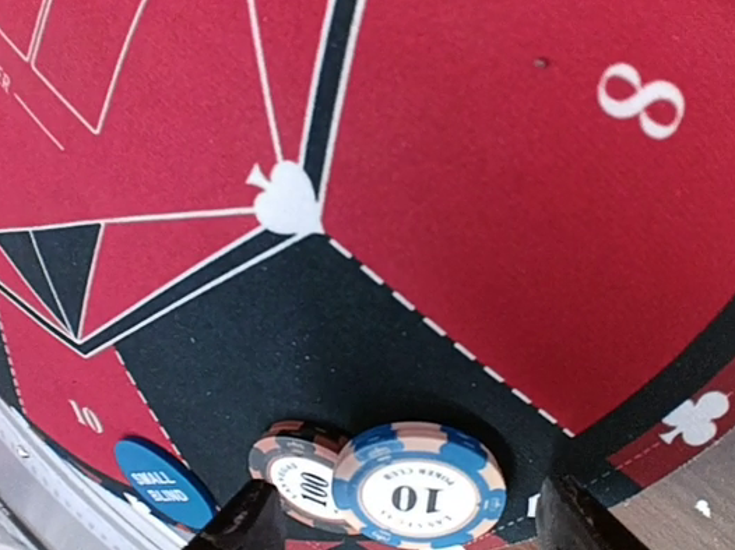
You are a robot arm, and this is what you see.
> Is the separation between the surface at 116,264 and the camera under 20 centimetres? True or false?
true
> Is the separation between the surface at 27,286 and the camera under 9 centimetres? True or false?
false
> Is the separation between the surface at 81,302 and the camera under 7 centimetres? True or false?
false
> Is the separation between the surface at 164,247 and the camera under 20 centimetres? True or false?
true
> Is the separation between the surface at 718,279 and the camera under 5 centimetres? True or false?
false
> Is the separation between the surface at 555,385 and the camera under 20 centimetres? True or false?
true
